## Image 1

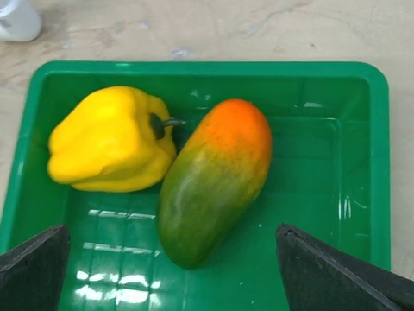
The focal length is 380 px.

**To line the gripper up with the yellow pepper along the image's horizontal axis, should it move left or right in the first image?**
left

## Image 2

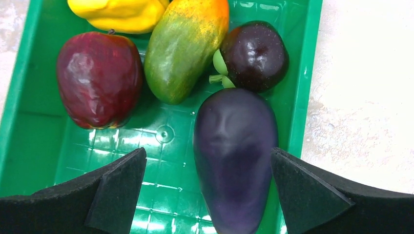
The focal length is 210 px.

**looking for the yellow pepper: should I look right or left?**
left

